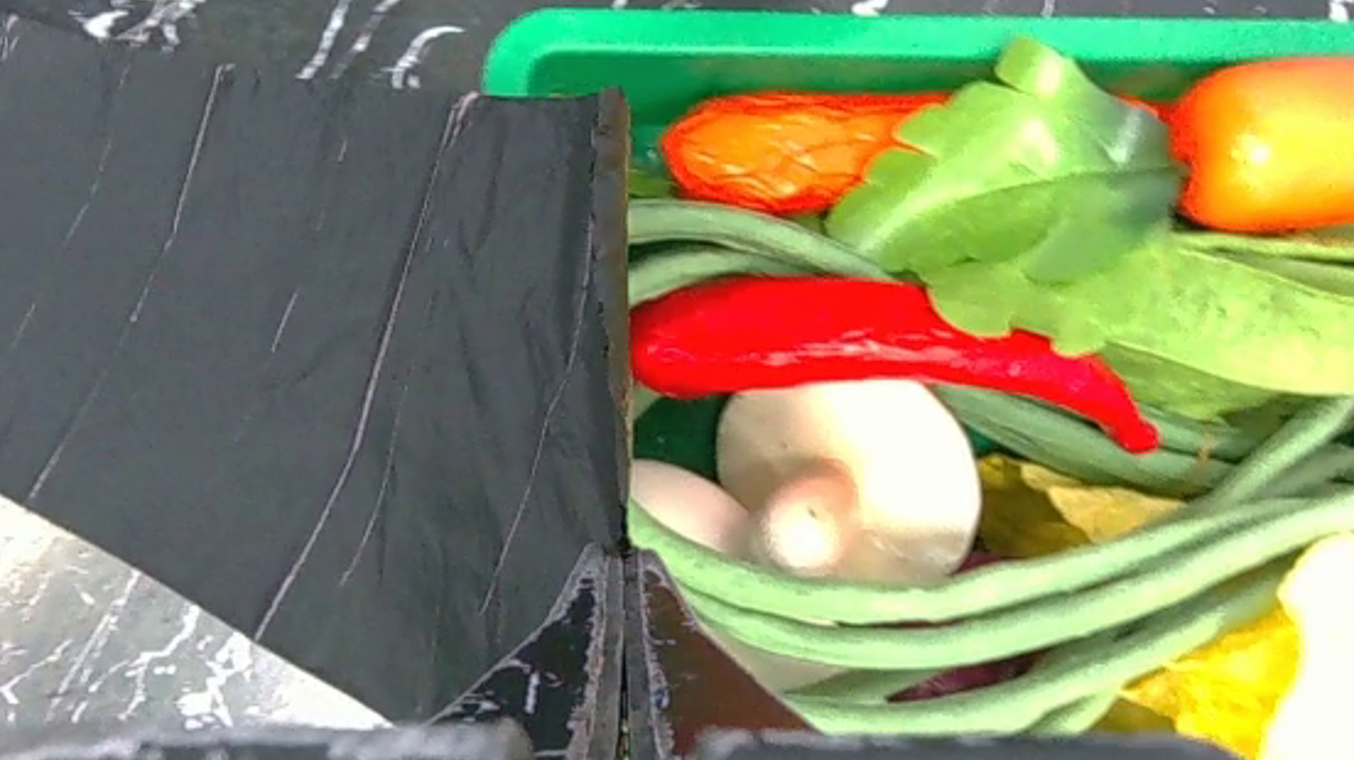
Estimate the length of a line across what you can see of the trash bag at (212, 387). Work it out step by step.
Actual span ≈ 16.1 cm
Opposite edges: (181, 591), (261, 78)
Apparent span = sqrt((261 - 181)^2 + (591 - 78)^2) = 519 px
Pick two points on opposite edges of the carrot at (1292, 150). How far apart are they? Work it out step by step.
Actual span ≈ 4.5 cm
Opposite edges: (1288, 59), (1297, 228)
Apparent span = sqrt((1297 - 1288)^2 + (228 - 59)^2) = 169 px
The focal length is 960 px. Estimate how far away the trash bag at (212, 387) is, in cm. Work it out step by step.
Depth = focal length * actual span / apparent span = 960 * 16.1 / 519 = 29.8 cm
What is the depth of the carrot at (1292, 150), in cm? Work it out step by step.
Depth = focal length * actual span / apparent span = 960 * 4.5 / 169 = 25.6 cm
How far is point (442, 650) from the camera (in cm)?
28.5
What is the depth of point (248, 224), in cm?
29.2
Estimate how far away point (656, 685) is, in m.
0.090
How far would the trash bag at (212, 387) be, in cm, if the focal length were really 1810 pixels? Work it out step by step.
Depth = focal length * actual span / apparent span = 1810 * 16.1 / 519 = 56.1 cm
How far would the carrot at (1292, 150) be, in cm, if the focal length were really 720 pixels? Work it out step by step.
Depth = focal length * actual span / apparent span = 720 * 4.5 / 169 = 19.2 cm
